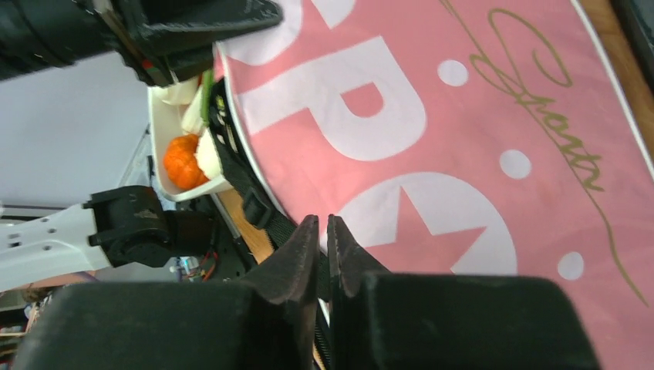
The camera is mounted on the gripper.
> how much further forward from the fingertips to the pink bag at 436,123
about 6.8 cm
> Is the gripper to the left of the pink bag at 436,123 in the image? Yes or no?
yes
